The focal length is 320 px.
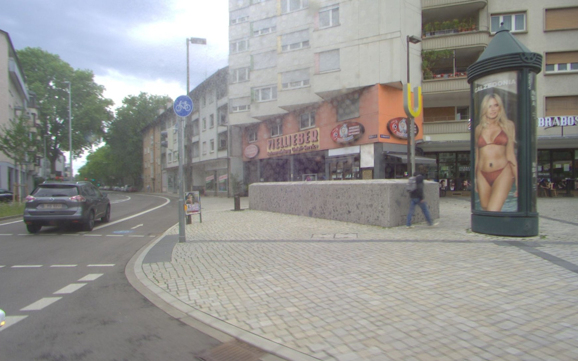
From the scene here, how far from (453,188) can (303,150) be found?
11.0m

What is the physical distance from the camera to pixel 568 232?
341 inches

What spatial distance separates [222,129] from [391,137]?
20.9 metres

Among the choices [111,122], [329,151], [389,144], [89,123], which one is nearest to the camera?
[389,144]

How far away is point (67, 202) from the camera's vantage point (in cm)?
1040

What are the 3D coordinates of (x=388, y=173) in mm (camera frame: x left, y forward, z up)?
(-7034, 22963, 480)

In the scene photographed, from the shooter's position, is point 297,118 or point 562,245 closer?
point 562,245

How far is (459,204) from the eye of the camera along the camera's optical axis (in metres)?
17.4

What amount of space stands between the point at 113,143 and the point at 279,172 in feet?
181

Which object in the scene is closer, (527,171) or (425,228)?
(527,171)

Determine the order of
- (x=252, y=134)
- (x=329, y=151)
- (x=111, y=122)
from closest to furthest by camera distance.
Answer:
1. (x=329, y=151)
2. (x=252, y=134)
3. (x=111, y=122)

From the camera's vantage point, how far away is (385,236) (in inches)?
341

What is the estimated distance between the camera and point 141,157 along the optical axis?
73.6 metres

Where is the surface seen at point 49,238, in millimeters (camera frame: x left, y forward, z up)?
(7253, 9846, -1678)

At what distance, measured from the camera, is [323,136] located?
2346cm

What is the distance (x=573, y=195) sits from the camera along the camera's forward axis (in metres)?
20.5

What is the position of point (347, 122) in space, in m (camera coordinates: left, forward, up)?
(-3.87, 21.45, 3.70)

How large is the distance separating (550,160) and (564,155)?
450cm

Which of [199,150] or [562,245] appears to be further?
[199,150]

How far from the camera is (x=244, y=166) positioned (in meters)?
34.1

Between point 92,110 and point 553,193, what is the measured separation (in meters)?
73.6

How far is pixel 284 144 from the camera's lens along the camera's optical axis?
2771 centimetres

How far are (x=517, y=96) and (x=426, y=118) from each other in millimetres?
16812
